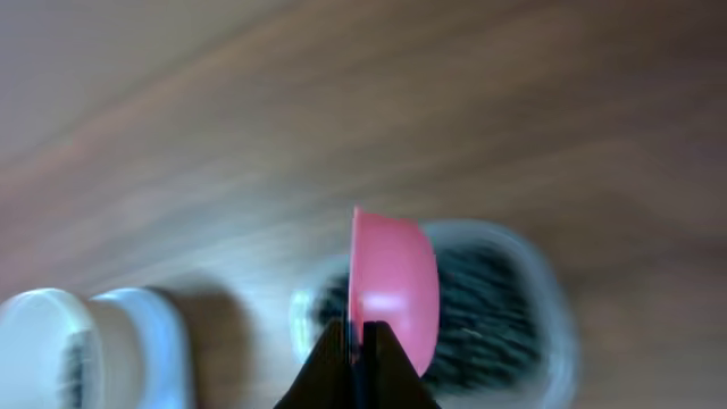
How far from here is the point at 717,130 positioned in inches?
9.37

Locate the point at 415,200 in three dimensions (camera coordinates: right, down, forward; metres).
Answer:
(0.046, -0.003, 0.309)

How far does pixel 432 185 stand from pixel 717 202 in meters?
0.183

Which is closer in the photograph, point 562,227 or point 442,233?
point 442,233

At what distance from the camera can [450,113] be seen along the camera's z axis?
12.23 inches

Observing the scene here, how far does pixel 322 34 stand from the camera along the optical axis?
1.241 ft

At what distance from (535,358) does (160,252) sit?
1.261ft

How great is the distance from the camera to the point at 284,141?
14.68 inches

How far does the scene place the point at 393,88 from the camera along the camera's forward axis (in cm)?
33.6

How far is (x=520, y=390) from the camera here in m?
0.225

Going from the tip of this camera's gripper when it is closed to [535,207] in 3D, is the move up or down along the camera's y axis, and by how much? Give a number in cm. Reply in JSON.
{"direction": "up", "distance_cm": 3.2}

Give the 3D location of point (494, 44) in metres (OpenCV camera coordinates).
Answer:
(0.113, -0.133, 0.306)

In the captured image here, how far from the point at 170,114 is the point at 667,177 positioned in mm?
491

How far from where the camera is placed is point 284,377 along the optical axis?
0.327 metres

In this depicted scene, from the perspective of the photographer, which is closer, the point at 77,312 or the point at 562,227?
the point at 562,227

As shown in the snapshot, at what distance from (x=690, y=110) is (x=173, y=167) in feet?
1.570

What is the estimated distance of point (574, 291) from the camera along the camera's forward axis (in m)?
0.253

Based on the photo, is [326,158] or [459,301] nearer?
[459,301]

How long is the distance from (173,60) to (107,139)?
0.148m

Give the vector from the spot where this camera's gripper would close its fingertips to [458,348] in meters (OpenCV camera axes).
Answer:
(0.066, 0.061, 0.150)

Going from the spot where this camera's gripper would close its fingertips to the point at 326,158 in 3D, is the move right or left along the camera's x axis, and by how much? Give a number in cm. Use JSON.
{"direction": "left", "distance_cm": 3.1}

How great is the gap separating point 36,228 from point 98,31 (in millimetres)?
310

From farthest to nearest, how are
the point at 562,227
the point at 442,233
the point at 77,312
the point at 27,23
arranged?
1. the point at 27,23
2. the point at 77,312
3. the point at 562,227
4. the point at 442,233

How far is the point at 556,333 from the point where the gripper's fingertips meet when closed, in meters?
0.174

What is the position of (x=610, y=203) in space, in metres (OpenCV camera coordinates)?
(0.174, 0.000, 0.254)

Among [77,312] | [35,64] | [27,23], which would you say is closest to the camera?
[77,312]

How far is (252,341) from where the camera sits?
34.7 centimetres
